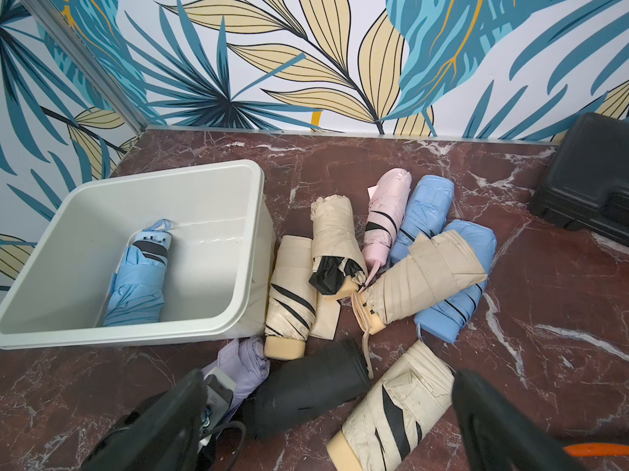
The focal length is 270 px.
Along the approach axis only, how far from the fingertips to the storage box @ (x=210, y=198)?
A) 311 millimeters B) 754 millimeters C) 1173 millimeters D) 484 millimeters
A
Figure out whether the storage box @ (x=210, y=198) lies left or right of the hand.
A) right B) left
B
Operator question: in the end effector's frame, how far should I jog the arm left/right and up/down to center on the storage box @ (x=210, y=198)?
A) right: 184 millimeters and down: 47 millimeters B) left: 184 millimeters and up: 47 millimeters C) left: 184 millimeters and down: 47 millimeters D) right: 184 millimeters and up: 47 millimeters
C
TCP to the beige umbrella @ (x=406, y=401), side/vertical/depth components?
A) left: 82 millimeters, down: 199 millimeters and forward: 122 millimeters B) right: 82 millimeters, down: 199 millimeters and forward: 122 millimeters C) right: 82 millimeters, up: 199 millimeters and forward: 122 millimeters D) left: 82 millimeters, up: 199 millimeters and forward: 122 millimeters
B
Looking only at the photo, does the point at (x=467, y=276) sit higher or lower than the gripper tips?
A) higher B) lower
A
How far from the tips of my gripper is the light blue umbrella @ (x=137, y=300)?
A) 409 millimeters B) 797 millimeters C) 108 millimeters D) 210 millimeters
A
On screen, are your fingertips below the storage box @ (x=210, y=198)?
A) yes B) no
A
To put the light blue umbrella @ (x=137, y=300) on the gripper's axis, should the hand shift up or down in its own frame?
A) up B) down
B
